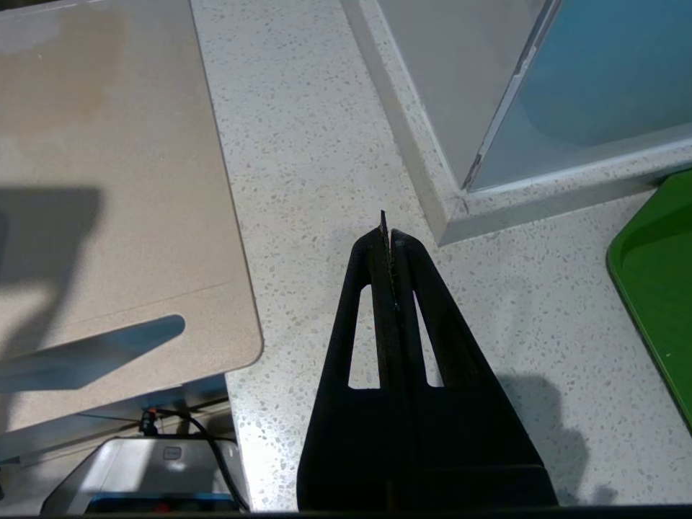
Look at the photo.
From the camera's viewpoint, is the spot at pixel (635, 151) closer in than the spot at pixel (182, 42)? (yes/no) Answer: Yes.
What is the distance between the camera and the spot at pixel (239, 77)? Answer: That's 0.366 m.
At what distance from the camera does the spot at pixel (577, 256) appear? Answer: I'd say 0.329 m.
